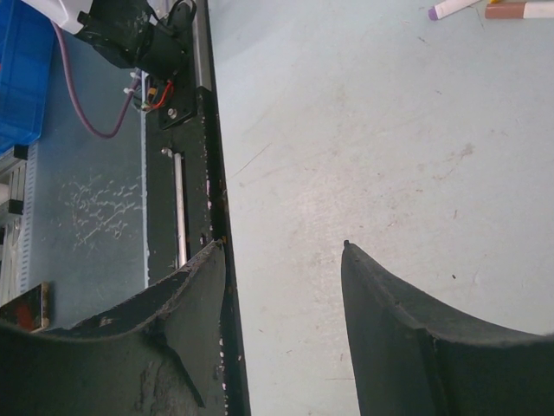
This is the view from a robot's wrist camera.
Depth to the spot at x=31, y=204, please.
I'd estimate 74.8 cm.
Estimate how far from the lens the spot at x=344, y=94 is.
The spot at x=344, y=94 sits about 39.5 cm away.
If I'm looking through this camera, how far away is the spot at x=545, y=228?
Maybe 27.4 cm.
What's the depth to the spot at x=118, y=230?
Looks like 56.9 cm.
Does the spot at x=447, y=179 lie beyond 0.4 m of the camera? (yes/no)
no
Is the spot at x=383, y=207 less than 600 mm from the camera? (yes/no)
yes
